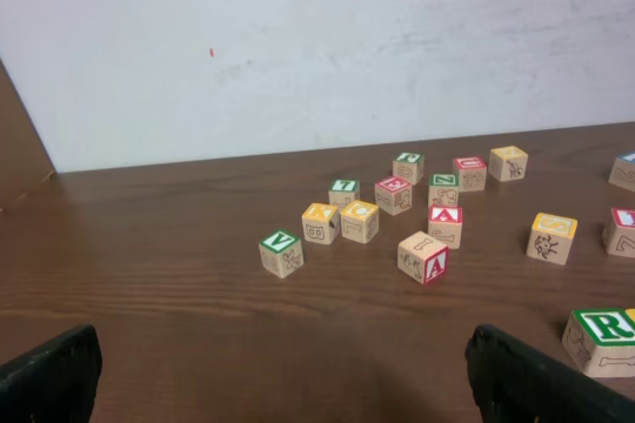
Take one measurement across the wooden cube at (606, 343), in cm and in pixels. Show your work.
Physical span ≈ 4.1 cm
Edges: (606, 309), (606, 376)
Span in pixels = 376 − 309 = 67 px
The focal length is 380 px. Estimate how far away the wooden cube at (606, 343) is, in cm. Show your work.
Distance = focal length × physical span ÷ span in pixels = 380 × 4.1 ÷ 67 = 23.3 cm
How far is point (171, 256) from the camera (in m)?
0.424
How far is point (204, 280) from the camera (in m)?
0.381
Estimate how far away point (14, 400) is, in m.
0.068
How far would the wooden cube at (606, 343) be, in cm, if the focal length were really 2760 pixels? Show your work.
Distance = focal length × physical span ÷ span in pixels = 2760 × 4.1 ÷ 67 = 168.9 cm
